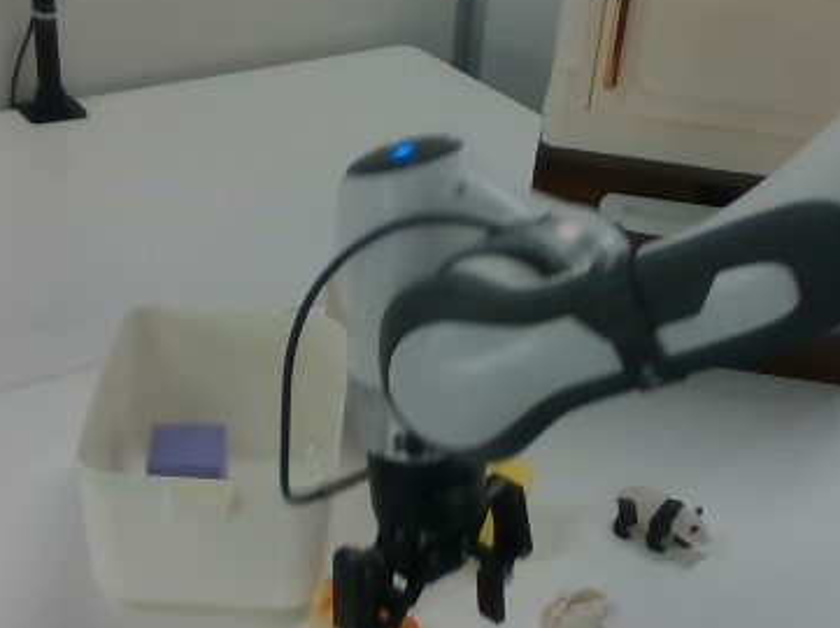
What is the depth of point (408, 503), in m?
0.86
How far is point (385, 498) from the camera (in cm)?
87.4
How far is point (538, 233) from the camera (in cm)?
74.7
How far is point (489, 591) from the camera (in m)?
0.97
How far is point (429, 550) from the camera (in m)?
0.89
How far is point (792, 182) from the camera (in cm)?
62.5
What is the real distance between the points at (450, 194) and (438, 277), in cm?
8.4
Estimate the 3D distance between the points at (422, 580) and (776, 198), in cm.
37.7
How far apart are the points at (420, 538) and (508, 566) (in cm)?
9.0
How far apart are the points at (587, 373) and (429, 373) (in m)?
0.08
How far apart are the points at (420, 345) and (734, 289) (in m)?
0.15
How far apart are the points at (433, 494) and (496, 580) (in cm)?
12.6
